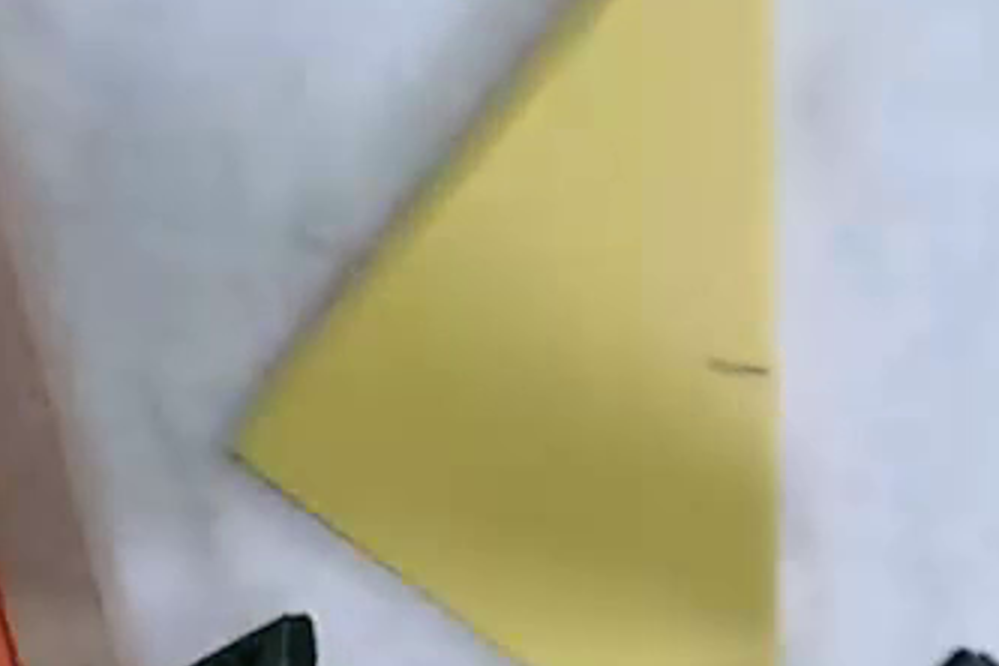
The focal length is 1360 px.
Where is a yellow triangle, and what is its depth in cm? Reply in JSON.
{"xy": [595, 439], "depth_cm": 12.2}
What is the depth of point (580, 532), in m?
0.127
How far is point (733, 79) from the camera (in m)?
0.107
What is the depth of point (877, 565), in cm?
13.0
